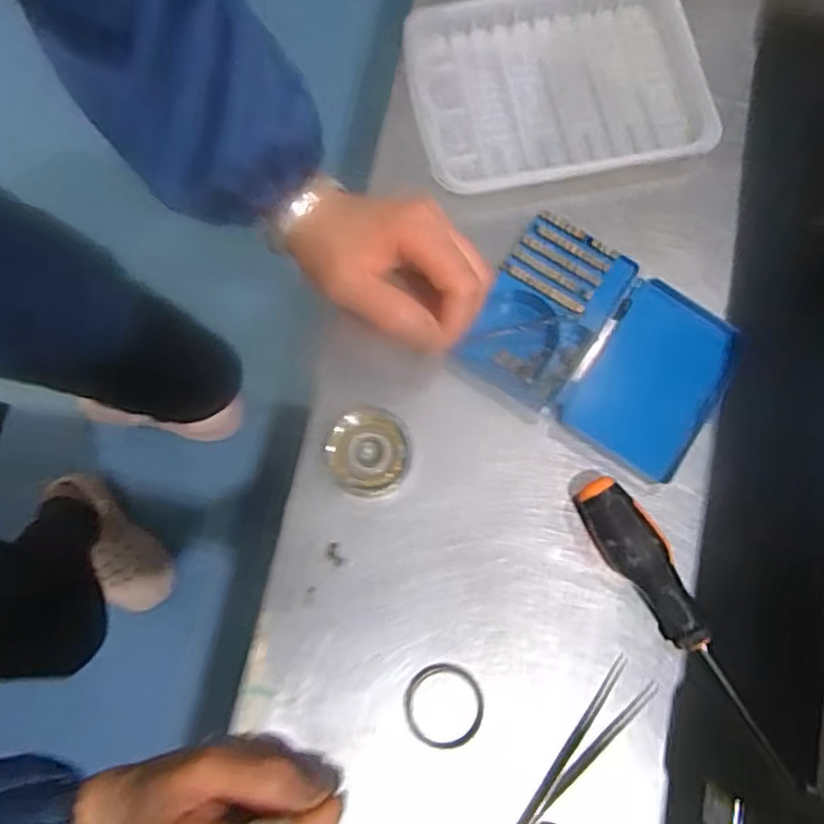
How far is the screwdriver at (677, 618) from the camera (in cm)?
35.9
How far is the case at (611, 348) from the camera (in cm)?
39.6
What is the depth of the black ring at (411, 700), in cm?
36.1
